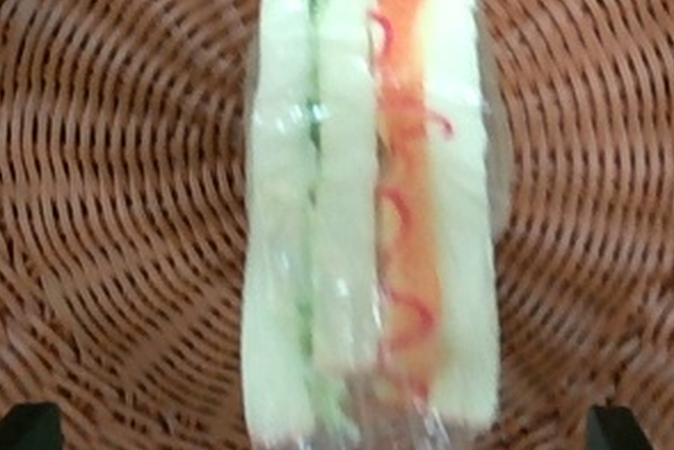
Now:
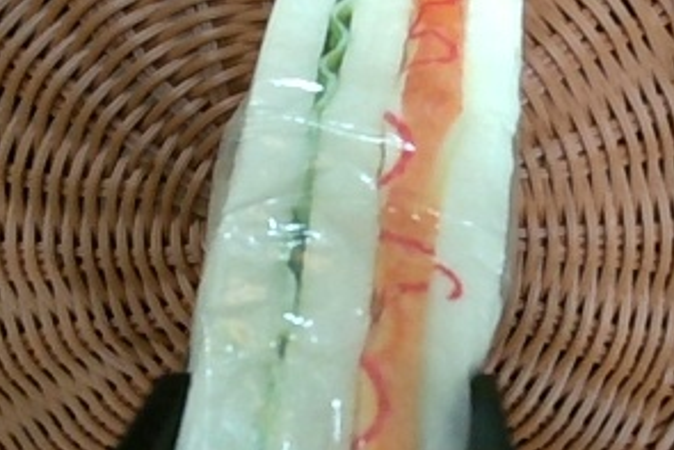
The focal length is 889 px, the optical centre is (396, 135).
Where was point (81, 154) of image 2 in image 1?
[147, 124]
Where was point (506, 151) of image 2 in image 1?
[469, 21]
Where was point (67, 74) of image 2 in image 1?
[120, 61]
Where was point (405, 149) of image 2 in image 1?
[387, 34]
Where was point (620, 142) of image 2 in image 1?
[584, 10]
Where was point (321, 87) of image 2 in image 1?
[313, 5]
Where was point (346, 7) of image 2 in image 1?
out of view
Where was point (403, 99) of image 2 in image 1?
out of view
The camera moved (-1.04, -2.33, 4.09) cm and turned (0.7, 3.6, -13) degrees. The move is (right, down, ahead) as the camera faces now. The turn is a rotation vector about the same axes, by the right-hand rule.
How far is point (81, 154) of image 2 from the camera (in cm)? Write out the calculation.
In image 1: (147, 124)
Lens distortion: small
Corrected for the turn = (147, 124) rotated by (-0.7, -3.6, 13) degrees = (94, 71)
Shift in y = 71 − 154 = -83 px
Pixels from centre = 71 − 135 = -64 px
Depth = (focal length × move down − pixels from centre × move ahead) ÷ shift = (889 × (-2.33) − (-64) × 4.09) ÷ (-83) = (-2071.37 − (-261.76)) ÷ (-83) = -1809.61 ÷ (-83) = 21.8 cm
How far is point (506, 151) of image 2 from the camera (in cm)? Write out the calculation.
In image 1: (469, 21)
Lens distortion: small
Corrected for the turn = (469, 21) rotated by (-0.7, -3.6, 13) degrees = (436, 45)
Shift in y = 45 − 151 = -106 px
Pixels from centre = 45 − 135 = -90 px
Depth = (focal length × move down − pixels from centre × move ahead) ÷ shift = (889 × (-2.33) − (-90) × 4.09) ÷ (-106) = (-2071.37 − (-368.1)) ÷ (-106) = -1703.27 ÷ (-106) = 16.1 cm
